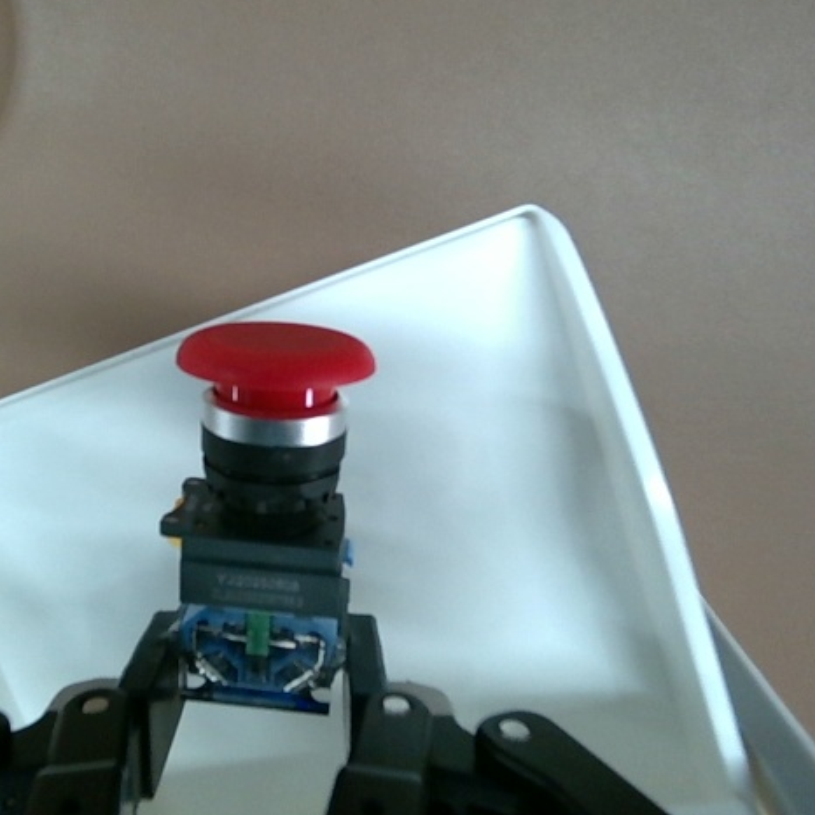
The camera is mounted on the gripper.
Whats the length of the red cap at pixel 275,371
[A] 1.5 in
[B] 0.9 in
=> [A]
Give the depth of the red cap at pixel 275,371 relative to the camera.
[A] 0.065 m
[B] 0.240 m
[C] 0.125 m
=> [C]
